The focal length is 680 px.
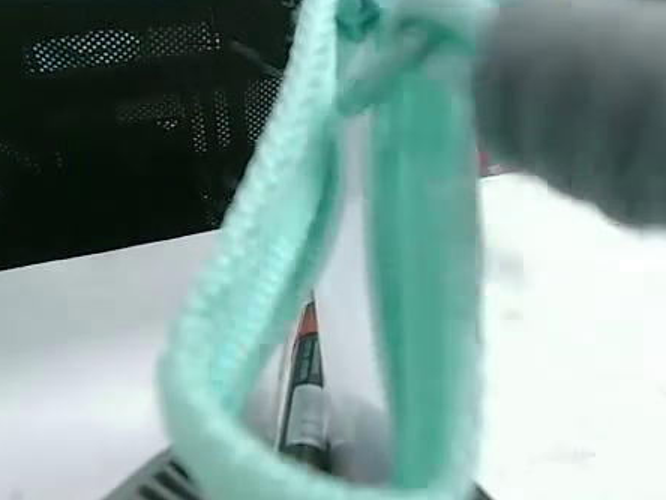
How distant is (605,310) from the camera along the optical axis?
0.380m

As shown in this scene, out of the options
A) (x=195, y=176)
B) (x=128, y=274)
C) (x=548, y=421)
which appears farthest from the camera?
(x=195, y=176)

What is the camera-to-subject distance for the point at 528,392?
1.081ft

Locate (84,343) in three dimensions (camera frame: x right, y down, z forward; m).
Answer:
(-0.139, 0.052, 0.380)

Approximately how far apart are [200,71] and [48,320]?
193mm

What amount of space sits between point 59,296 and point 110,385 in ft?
0.314

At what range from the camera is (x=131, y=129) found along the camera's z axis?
0.495 metres

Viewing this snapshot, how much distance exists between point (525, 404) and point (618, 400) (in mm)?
44

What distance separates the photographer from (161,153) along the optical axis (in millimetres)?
517

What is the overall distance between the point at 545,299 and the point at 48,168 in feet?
1.200

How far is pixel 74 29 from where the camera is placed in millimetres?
416

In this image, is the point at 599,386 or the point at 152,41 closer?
the point at 599,386

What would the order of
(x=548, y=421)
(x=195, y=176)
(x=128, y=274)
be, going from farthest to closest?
(x=195, y=176)
(x=128, y=274)
(x=548, y=421)

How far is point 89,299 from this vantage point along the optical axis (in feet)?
1.356

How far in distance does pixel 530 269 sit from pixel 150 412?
0.238 metres

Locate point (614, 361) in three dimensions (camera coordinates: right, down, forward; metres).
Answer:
(0.143, 0.057, 0.344)

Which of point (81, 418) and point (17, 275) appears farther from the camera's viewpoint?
point (17, 275)

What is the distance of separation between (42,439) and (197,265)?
15.0 cm

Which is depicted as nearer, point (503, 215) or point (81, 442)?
point (81, 442)

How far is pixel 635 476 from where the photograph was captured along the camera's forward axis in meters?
0.284

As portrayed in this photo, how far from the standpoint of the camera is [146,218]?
1.828ft

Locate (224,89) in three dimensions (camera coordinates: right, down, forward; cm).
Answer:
(-7.7, -11.4, 48.4)

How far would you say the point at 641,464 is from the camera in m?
0.289
